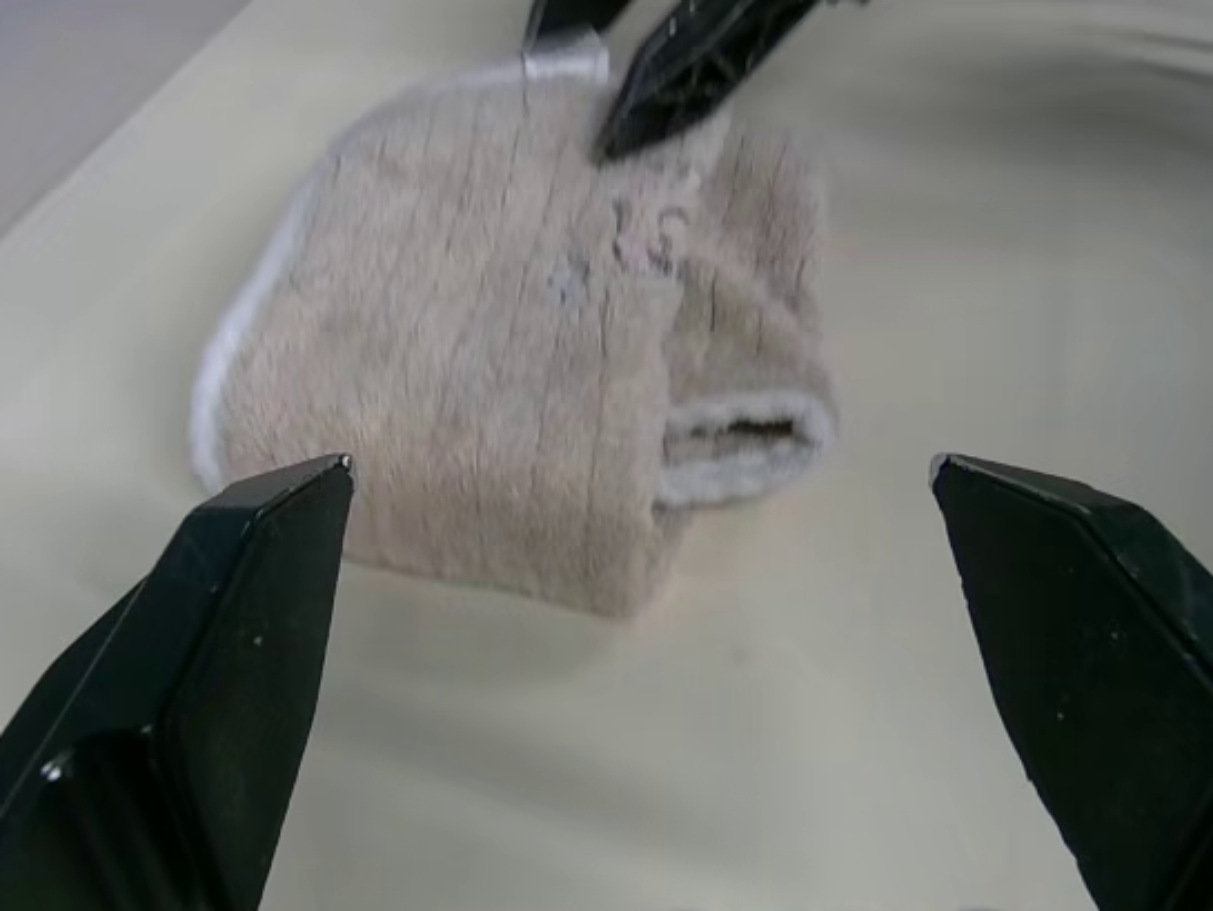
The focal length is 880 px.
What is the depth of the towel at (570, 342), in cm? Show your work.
Real span ≈ 14.7 cm
Edge pixels: (259, 265), (831, 408)
Span in pixels = √((831 − 259)² + (408 − 265)²) = 590 px
Distance from the camera = focal length × real span / span in pixels = 880 × 14.7 / 590 = 21.9 cm
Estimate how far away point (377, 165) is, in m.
0.235
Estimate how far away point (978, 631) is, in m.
0.094
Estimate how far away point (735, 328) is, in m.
0.214
